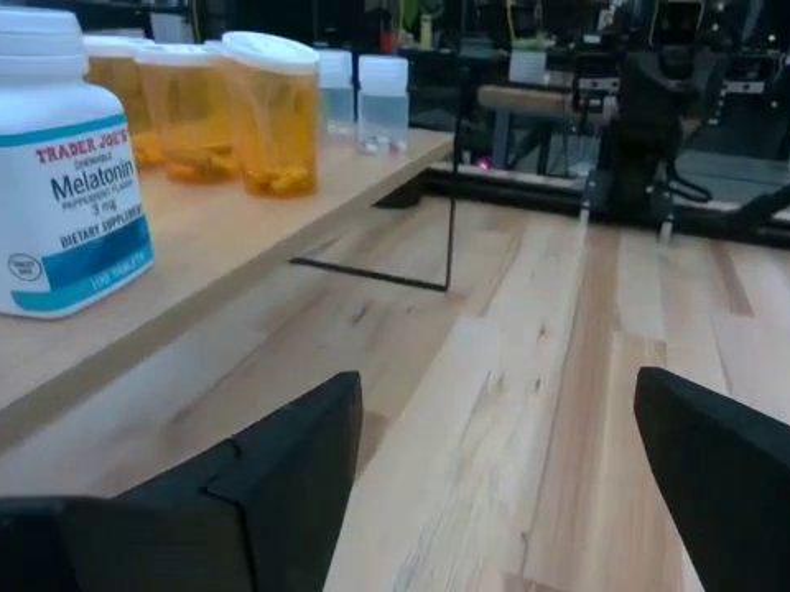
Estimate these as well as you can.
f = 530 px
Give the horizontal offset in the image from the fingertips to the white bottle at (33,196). left 12.4 cm
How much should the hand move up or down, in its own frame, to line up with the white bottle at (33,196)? up 3.3 cm
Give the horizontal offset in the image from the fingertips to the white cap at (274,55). left 9.2 cm
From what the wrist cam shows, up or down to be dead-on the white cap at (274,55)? up
